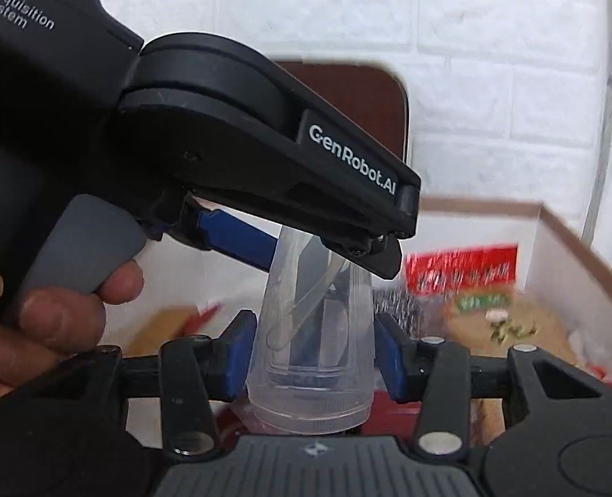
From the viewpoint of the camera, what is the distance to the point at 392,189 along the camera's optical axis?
4.22 inches

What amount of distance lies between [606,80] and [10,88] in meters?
0.442

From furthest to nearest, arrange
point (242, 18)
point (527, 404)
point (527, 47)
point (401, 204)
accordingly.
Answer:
point (242, 18) → point (527, 47) → point (401, 204) → point (527, 404)

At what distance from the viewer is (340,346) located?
12.2cm

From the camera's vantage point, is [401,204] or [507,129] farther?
[507,129]

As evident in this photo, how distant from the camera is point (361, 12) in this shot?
1.109 feet

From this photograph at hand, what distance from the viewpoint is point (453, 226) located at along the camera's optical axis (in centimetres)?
32.4

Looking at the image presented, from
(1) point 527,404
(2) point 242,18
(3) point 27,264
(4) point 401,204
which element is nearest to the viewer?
(1) point 527,404

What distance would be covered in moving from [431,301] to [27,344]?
282 mm

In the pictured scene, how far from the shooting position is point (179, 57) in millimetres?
75

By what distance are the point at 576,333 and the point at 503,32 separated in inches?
10.52

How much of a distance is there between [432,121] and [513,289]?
0.168 m

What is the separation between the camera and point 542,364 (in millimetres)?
81

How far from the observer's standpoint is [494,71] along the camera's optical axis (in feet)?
1.091

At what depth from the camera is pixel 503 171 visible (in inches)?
14.40

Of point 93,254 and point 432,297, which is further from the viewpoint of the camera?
point 432,297

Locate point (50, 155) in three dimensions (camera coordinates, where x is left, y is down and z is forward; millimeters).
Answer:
(57, -20, 80)

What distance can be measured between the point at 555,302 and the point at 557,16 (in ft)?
0.859

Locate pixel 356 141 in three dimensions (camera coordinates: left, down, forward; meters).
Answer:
(-0.012, -0.025, 0.097)

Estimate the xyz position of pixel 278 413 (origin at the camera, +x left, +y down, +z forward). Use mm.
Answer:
(8, 47, 113)

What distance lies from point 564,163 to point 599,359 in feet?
0.747

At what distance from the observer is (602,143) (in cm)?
32.5

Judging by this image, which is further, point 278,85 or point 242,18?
point 242,18
